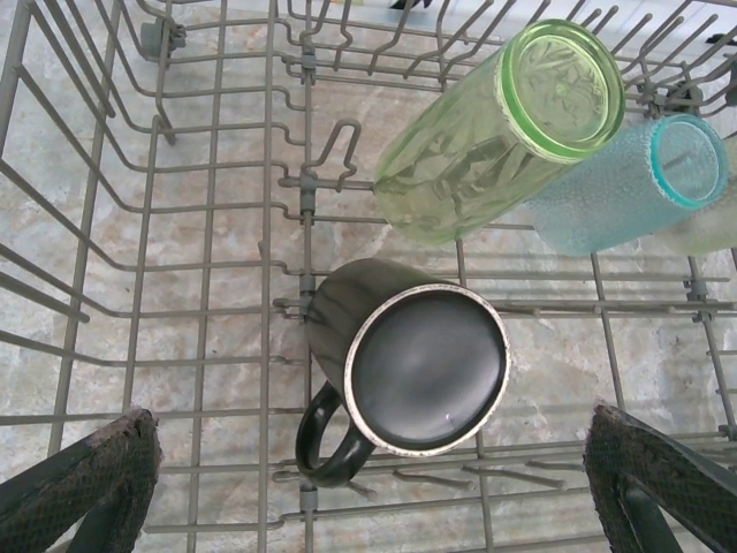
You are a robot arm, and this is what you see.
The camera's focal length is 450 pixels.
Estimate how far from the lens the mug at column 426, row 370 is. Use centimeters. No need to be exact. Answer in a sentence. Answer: The mug at column 426, row 370 sits 20cm from the camera.
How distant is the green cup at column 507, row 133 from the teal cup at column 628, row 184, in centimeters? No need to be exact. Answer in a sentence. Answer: Between the teal cup at column 628, row 184 and the green cup at column 507, row 133, the distance is 11cm.
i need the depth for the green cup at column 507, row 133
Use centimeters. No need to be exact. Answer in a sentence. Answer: The green cup at column 507, row 133 lies at roughly 19cm from the camera.
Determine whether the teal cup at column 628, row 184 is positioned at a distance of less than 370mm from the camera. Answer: Yes
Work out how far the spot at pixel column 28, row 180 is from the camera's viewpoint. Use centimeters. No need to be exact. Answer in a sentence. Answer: Looking through the camera, the spot at pixel column 28, row 180 is about 31cm away.
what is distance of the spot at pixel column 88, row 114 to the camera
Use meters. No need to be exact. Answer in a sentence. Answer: Seen from the camera, the spot at pixel column 88, row 114 lies at a depth of 0.34m.
